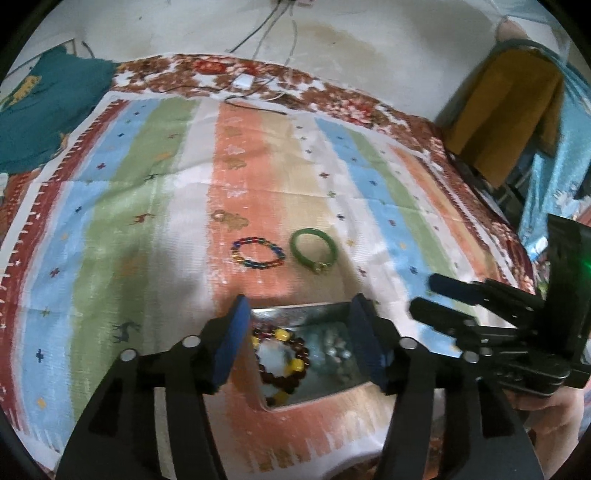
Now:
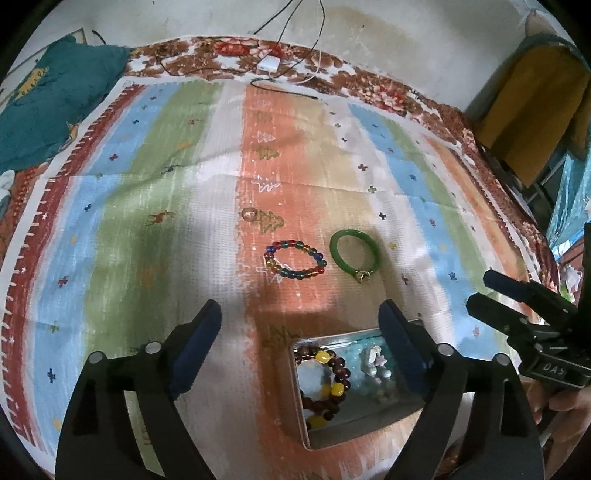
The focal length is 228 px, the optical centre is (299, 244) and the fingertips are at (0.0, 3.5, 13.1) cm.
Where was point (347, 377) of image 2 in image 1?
[306, 355]
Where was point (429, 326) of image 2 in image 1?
[387, 313]
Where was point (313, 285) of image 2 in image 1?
[274, 274]
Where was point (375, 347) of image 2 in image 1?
[333, 330]
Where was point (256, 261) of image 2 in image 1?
[224, 253]
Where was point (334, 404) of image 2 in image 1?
[295, 379]
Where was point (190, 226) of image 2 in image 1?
[167, 225]
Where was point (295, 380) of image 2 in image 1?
[256, 355]
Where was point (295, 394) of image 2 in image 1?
[256, 369]
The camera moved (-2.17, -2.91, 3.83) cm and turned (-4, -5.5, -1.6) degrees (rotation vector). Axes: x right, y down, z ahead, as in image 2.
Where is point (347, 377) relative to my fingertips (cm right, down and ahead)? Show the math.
In image 1: (306, 355)
Lens distortion: too large to triangulate
Depth ≈ 20.6 cm
Right of the camera ≈ 5.0 cm
Down from the camera ≈ 14.0 cm
Offset = (right, down, depth) - fingertips = (5.0, 14.0, 20.6) - (0.0, 3.5, 13.1) = (5.0, 10.5, 7.5) cm
If I closed now, would that point be between the fingertips? no
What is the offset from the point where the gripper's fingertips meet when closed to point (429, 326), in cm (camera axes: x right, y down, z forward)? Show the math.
In image 1: (387, 313)
Lens distortion: too large to triangulate
Depth ≈ 26.7 cm
Right of the camera ≈ 18.3 cm
Down from the camera ≈ 11.6 cm
Offset = (right, down, depth) - fingertips = (18.3, 11.6, 26.7) - (0.0, 3.5, 13.1) = (18.3, 8.1, 13.6) cm
If I closed now, would that point be between the fingertips? no
